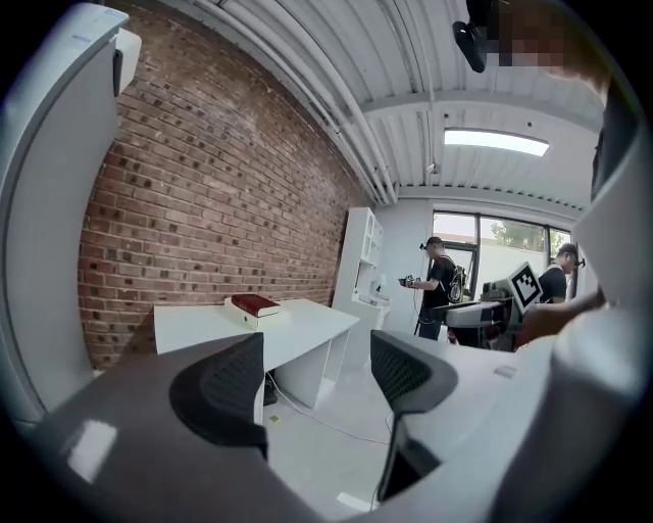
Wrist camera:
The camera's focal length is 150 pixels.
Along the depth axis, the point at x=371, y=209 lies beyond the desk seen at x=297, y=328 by 7 ft.
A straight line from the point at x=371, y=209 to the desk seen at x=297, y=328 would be 9 ft long.
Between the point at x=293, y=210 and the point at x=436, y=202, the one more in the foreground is the point at x=293, y=210.
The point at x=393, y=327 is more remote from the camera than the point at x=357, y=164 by 2 ft.
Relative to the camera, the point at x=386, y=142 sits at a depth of 6 ft.
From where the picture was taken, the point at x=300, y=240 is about 5 ft away.
